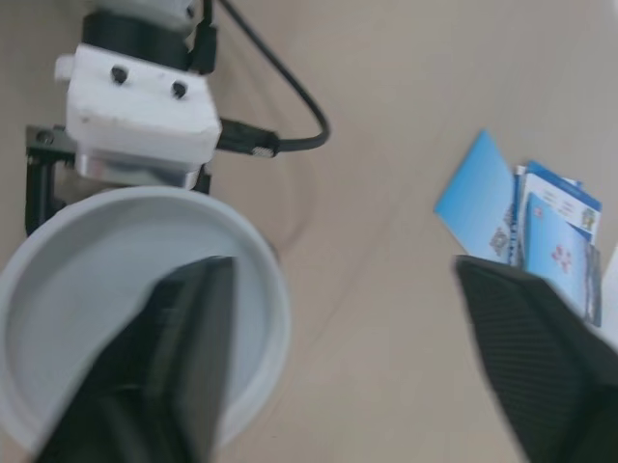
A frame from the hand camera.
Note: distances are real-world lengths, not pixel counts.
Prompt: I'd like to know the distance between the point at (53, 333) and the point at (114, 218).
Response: approx. 31 millimeters

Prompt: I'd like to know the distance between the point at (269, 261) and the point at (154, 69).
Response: approx. 92 millimeters

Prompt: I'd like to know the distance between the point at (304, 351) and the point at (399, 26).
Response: approx. 275 millimeters

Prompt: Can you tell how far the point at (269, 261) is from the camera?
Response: approx. 108 millimeters

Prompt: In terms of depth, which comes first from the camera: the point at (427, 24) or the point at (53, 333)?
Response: the point at (53, 333)

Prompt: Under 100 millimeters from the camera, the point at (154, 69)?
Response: no

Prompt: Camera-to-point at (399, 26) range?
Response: approx. 313 millimeters

